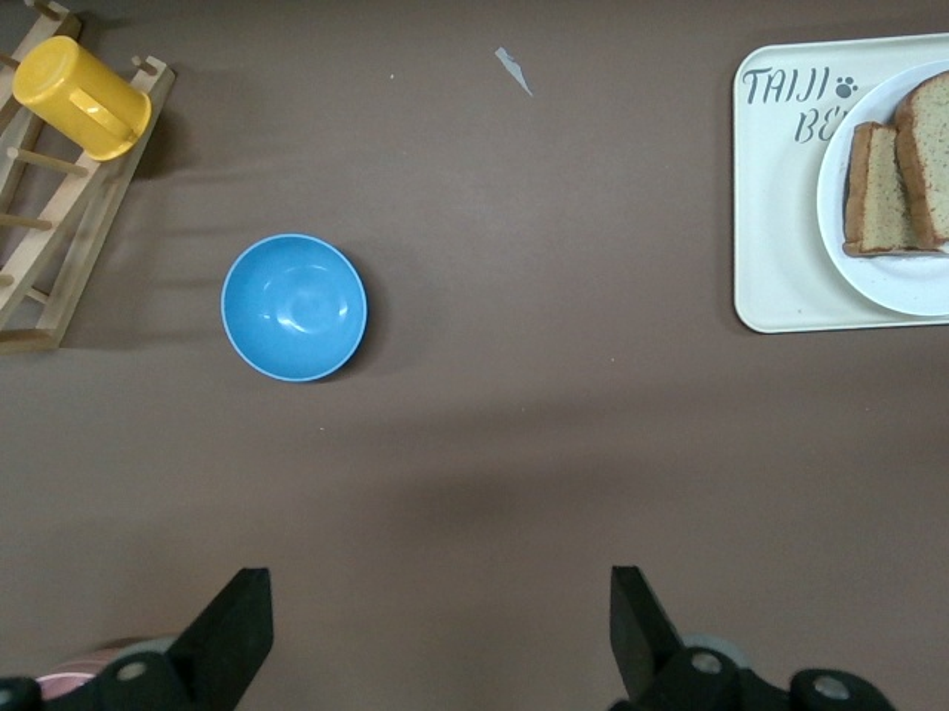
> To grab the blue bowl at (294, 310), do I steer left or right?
Left
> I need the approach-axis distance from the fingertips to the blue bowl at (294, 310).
40.5 cm
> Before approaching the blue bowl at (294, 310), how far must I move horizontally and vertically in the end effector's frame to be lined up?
17.1 cm to the left; 7.8 cm up
